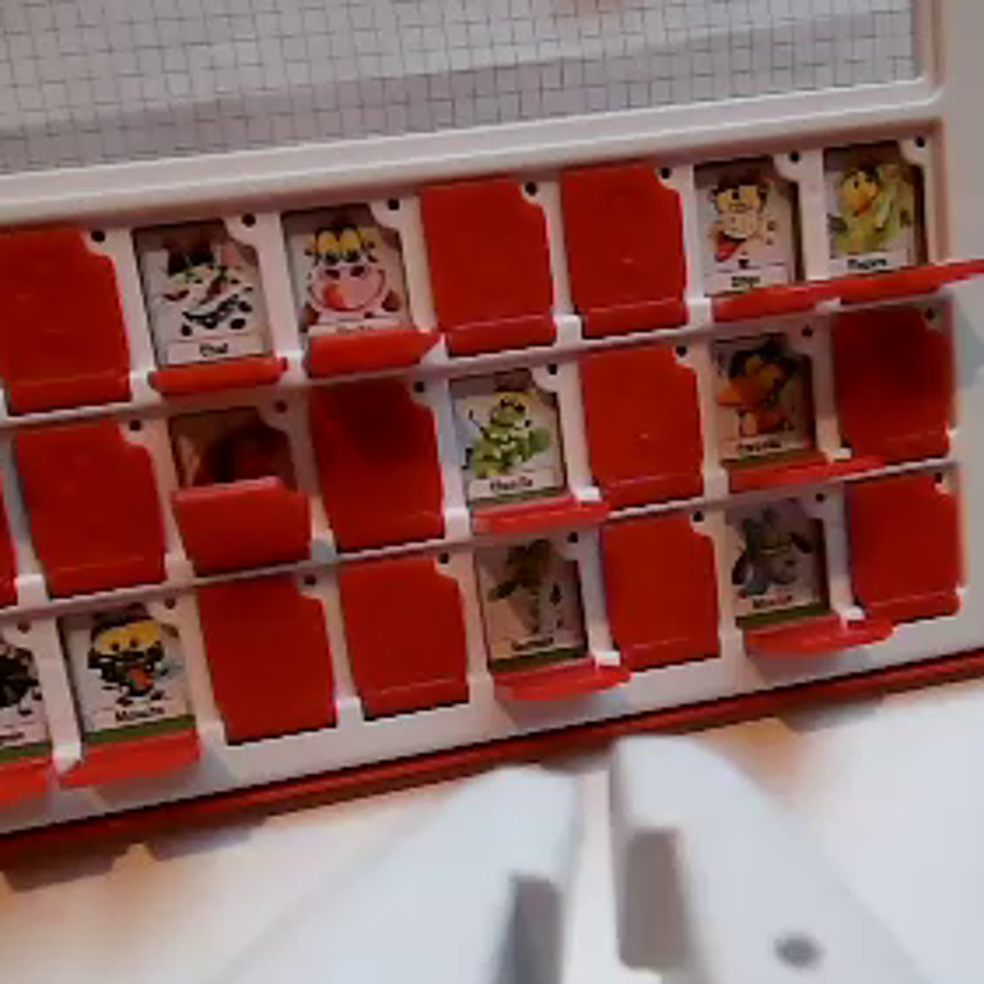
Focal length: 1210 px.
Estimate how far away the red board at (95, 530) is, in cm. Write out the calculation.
Real size: about 3.5 cm
Endpoints: (79, 425), (104, 588)
Size in pixels = sqrt((104 - 79)^2 + (588 - 425)^2) = 165 px
Distance = focal length * real size / size in pixels = 1210 * 3.5 / 165 = 25.7 cm
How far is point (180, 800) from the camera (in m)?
0.277
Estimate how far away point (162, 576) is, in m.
0.265
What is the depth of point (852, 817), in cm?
29.0
